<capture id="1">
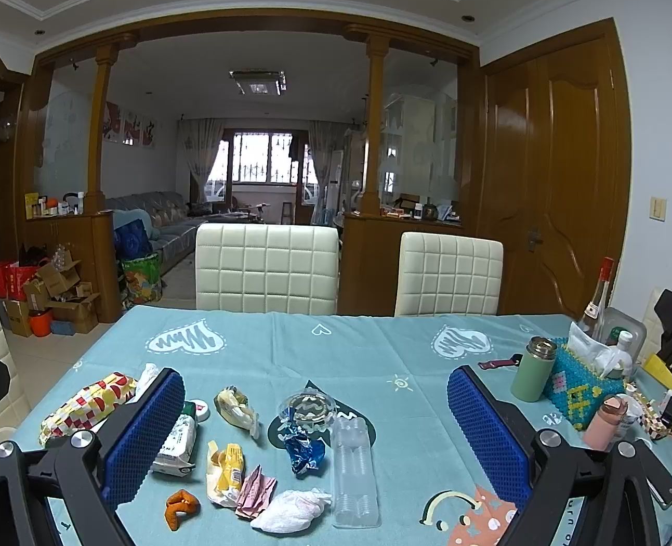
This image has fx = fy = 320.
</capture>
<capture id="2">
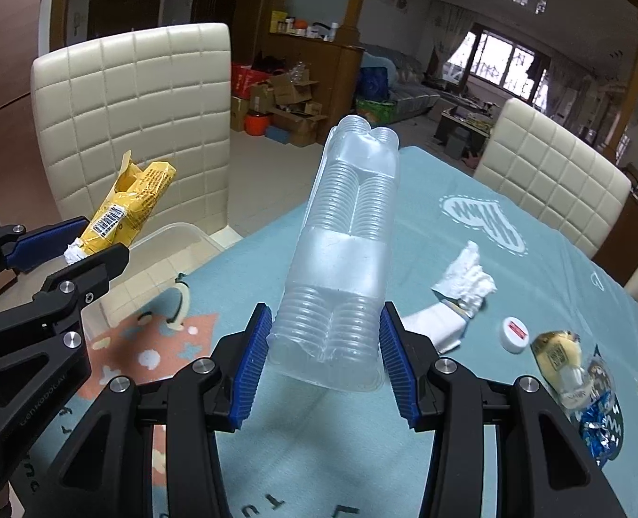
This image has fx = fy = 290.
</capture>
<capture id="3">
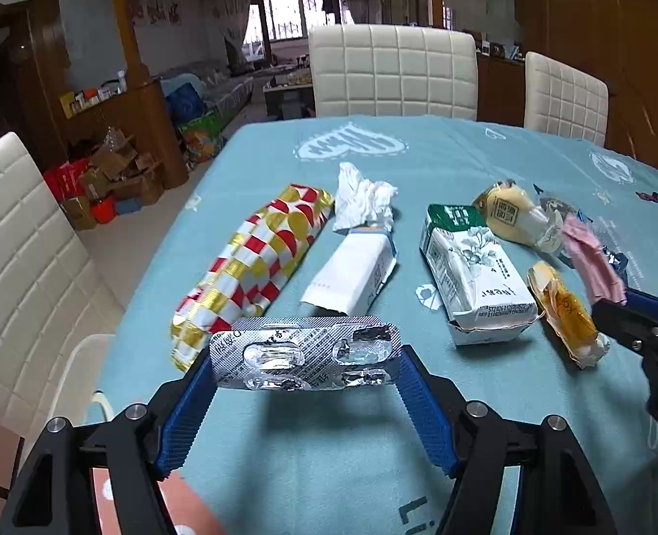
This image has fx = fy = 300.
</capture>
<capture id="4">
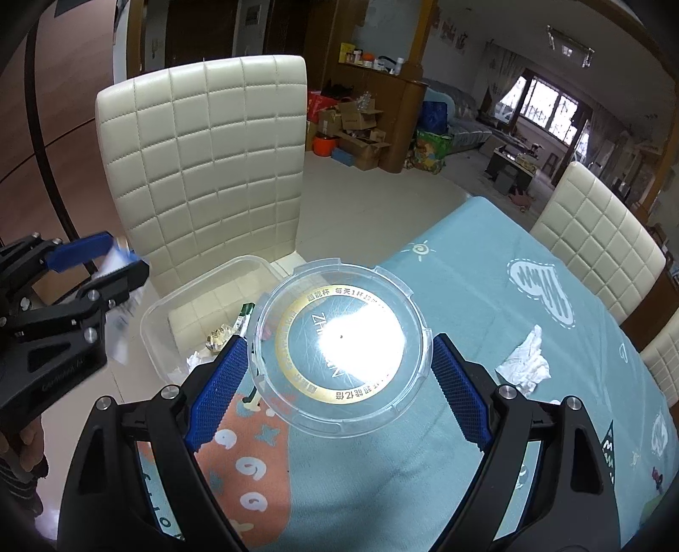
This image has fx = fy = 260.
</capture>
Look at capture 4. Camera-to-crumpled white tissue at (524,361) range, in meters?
0.21 m
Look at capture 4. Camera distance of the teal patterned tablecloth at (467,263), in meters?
0.34 m
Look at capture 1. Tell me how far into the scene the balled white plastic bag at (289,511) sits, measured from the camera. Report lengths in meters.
0.25 m
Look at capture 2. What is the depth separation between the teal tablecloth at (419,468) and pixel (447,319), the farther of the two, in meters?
0.07 m
